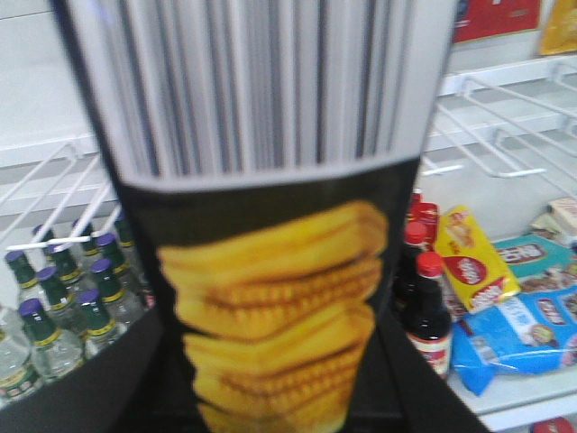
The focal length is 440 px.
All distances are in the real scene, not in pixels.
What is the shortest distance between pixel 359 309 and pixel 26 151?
2.323 feet

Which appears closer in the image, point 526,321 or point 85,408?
point 85,408

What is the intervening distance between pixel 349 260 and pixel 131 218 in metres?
0.031

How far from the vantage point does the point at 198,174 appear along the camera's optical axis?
54 mm

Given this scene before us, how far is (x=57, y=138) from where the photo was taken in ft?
2.175

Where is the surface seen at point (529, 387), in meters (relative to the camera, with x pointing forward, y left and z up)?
(0.609, -0.342, -0.255)

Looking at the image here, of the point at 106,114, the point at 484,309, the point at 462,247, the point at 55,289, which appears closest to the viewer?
the point at 106,114

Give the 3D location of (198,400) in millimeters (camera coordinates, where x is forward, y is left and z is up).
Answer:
(72, 13, -32)

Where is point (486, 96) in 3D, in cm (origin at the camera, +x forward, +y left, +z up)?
(71.6, -33.3, 16.6)

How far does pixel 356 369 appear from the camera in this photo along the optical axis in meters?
0.073

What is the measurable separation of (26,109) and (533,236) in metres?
0.859

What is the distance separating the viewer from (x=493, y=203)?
83.4 centimetres

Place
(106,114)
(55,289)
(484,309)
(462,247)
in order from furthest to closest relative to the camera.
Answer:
(462,247) → (484,309) → (55,289) → (106,114)

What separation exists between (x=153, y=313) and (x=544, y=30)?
0.775m

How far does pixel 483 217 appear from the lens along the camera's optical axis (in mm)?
849

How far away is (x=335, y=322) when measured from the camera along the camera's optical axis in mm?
65

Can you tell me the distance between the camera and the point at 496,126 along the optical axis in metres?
0.721

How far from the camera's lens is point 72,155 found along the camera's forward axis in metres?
0.665

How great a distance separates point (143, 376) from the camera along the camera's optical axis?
7.1cm

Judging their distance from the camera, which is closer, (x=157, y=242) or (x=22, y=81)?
(x=157, y=242)

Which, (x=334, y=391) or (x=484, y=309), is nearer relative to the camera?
(x=334, y=391)
